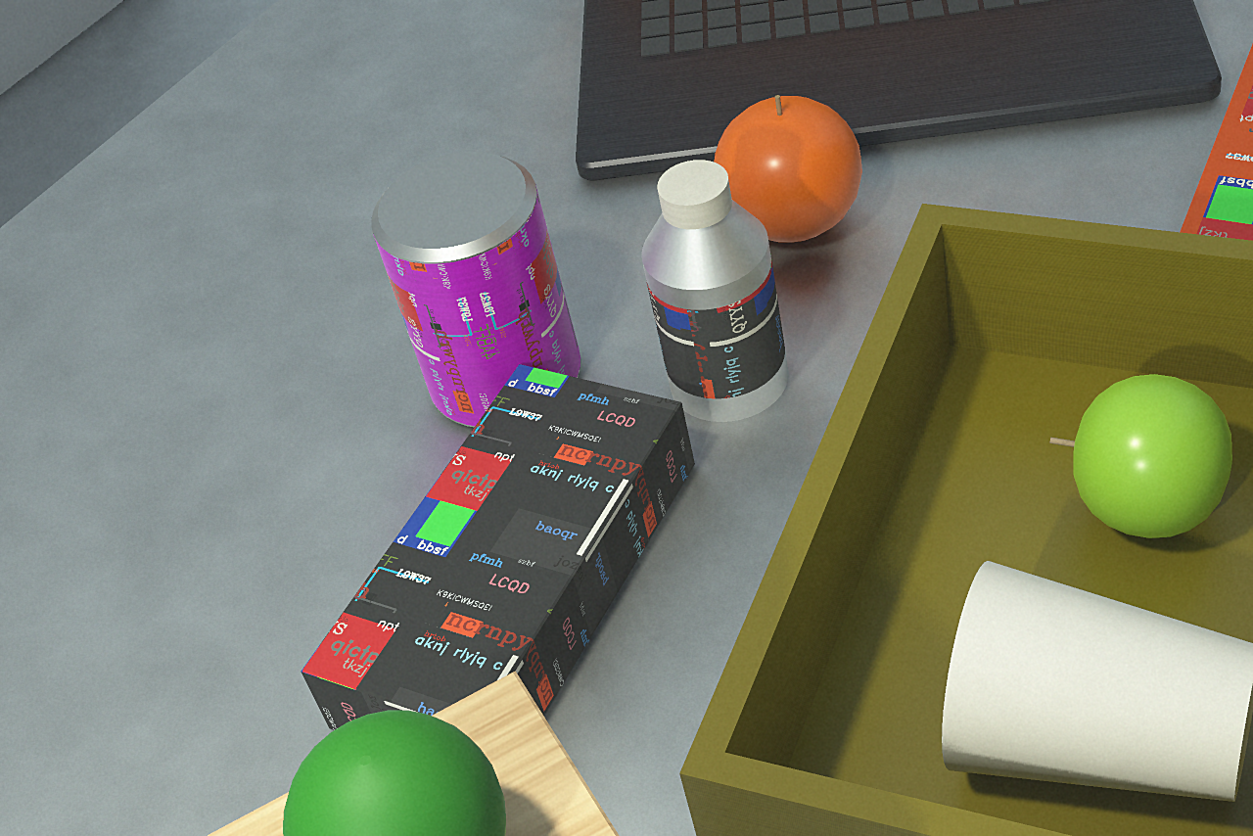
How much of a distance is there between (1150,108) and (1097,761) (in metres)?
0.425

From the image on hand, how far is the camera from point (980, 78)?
941 mm

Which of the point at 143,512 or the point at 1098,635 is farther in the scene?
the point at 143,512

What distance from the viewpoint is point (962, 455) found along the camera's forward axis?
0.772 metres

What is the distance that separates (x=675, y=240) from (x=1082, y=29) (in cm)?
32.4

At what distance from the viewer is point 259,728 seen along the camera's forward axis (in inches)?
29.08

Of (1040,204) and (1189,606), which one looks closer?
(1189,606)

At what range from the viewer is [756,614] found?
2.102ft

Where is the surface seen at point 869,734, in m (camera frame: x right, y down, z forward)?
(0.092, 0.120, 0.683)

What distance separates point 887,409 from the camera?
733 mm

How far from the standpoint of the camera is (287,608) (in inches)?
30.79

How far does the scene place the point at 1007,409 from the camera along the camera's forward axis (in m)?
0.787

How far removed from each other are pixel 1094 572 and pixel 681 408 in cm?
18.4

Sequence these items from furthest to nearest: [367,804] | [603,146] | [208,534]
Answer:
[603,146], [208,534], [367,804]

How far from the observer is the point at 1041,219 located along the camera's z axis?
2.496ft

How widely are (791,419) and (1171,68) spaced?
29.3cm

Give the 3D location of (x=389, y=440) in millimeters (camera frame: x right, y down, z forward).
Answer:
(-111, 10, 845)
